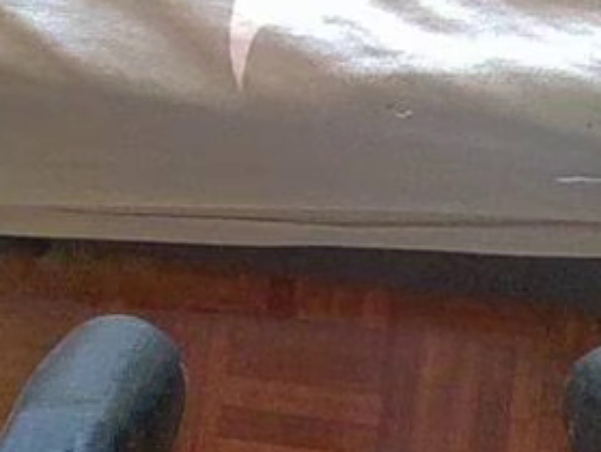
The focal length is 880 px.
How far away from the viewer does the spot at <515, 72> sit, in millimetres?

Close to 293mm.

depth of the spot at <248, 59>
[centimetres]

Its depth is about 29.7cm.

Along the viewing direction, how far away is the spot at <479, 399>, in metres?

Depth: 0.667m.

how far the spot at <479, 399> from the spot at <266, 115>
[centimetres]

Around 42.2cm.

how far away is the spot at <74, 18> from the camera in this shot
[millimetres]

Around 298mm.

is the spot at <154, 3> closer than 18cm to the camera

no

